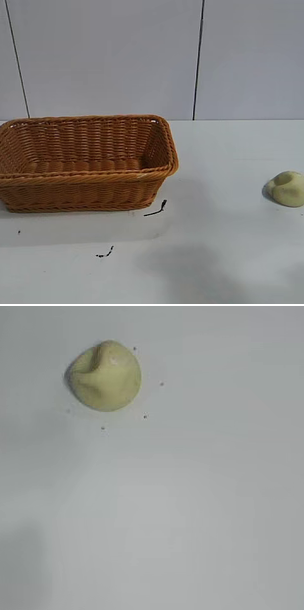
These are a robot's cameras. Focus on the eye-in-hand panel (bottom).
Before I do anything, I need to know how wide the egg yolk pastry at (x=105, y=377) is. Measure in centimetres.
6.1 centimetres, roughly.
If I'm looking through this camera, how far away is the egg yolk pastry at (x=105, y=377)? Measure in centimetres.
The camera is 41.6 centimetres from the egg yolk pastry at (x=105, y=377).
